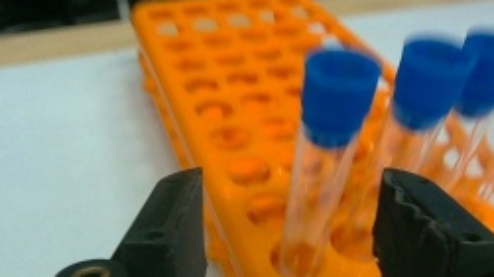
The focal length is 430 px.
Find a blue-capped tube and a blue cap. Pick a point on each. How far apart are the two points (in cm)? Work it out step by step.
Blue-capped tube: pixel (343, 71), depth ≈ 9.1 cm
Blue cap: pixel (435, 65), depth ≈ 9.4 cm
Difference in the image plane ≈ 2.1 cm
Depth difference = 9.4 - 9.1 = 0.3 cm
Total distance = √(difference in the image plane² + depth difference²) = √(2.1² + 0.3²) = 2.1 cm
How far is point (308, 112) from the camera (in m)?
0.094
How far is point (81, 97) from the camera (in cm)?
28.7
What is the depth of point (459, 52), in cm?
9.8
